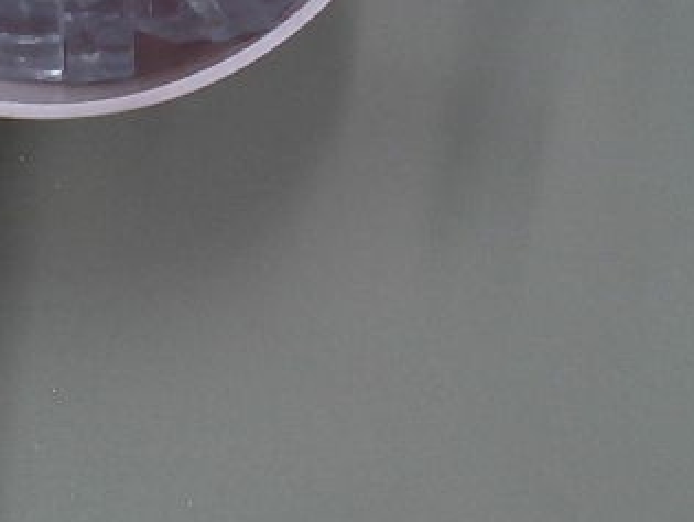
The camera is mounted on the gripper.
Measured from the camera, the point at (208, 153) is 34.2 cm away.
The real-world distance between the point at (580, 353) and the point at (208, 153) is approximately 14.6 cm.
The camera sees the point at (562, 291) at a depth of 36.4 cm.
